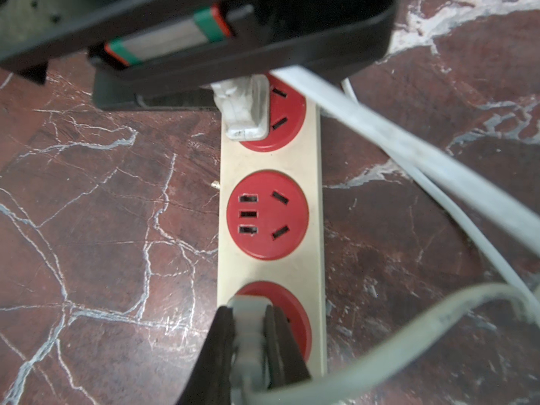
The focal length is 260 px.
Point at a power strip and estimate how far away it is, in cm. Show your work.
Position in the image: (296, 270)
Edges: (218, 240), (322, 238)
Apparent size = sqrt((322 - 218)^2 + (240 - 238)^2) = 104 px
Actual size: about 4.7 cm
Distance from the camera = focal length * actual size / apparent size = 260 * 4.7 / 104 = 11.8 cm
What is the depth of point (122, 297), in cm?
15.5
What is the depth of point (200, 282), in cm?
14.7
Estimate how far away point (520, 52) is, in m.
0.133
